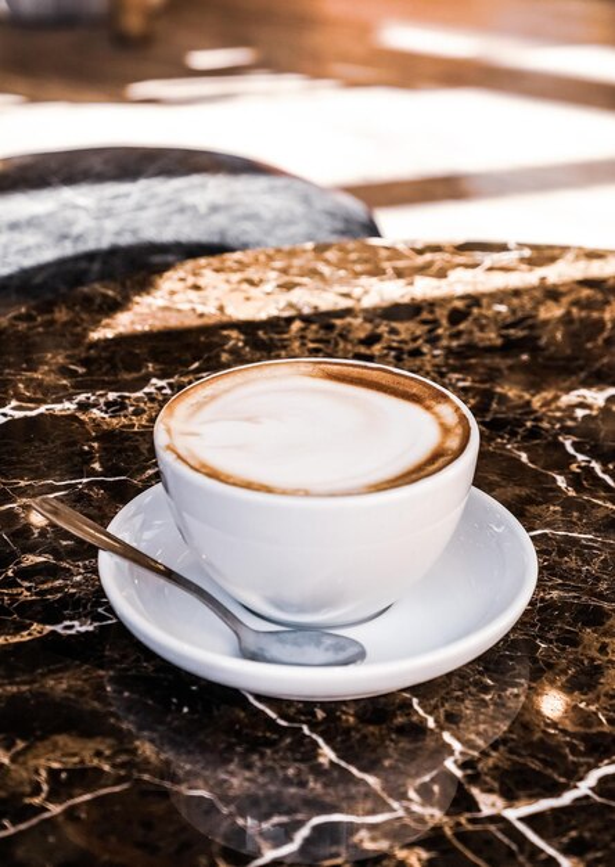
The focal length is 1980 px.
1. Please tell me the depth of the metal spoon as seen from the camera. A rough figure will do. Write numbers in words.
sixty-four centimetres
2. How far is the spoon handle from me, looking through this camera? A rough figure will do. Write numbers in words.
sixty-six centimetres
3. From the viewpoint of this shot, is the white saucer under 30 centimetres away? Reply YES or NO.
NO
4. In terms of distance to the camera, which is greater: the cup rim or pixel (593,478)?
pixel (593,478)
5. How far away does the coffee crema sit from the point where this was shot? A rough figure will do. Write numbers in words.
sixty-seven centimetres
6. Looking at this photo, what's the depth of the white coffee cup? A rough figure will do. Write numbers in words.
sixty-two centimetres
